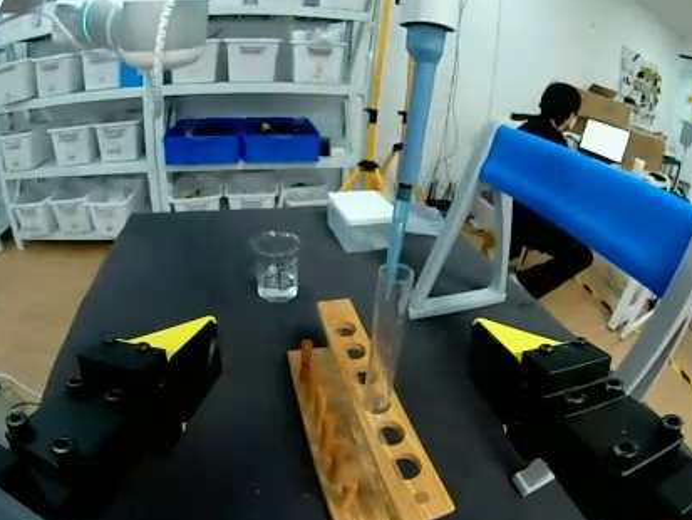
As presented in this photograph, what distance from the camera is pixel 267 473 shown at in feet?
0.900

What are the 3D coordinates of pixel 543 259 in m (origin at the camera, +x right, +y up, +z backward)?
(1.378, -0.041, -2.210)

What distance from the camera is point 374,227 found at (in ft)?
2.008

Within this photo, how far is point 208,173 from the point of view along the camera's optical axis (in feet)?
6.862

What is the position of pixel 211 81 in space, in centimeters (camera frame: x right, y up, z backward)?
(-71.8, 91.6, -159.7)

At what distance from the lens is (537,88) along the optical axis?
2575mm

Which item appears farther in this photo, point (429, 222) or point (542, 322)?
point (429, 222)

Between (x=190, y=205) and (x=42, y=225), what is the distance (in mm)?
1067

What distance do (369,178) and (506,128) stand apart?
1.599 metres

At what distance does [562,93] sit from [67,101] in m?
2.629

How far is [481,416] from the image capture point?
0.335m

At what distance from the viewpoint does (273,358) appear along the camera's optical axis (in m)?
0.403

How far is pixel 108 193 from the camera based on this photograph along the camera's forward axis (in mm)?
1826

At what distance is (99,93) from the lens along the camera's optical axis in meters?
1.409

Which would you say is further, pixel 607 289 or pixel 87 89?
pixel 607 289

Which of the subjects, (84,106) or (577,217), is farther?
(84,106)

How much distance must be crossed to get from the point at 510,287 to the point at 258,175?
1942 mm

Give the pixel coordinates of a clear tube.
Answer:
(384, 331)
